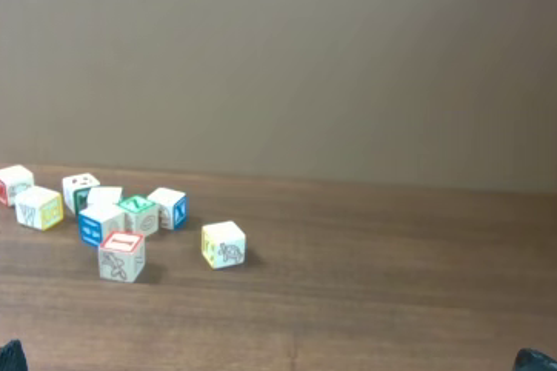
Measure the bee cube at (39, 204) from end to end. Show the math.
Actual size ≈ 4.0 cm
Edge pixels: (39, 187), (39, 228)
Size in pixels = 228 − 187 = 41 px
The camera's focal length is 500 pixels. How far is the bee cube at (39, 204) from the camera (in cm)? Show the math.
Depth = focal length × actual size / size in pixels = 500 × 4.0 / 41 = 48.8 cm
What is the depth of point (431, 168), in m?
0.658
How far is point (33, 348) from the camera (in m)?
0.339
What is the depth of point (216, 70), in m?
0.590
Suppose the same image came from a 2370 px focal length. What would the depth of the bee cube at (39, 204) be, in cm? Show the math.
Depth = focal length × actual size / size in pixels = 2370 × 4.0 / 41 = 231.2 cm
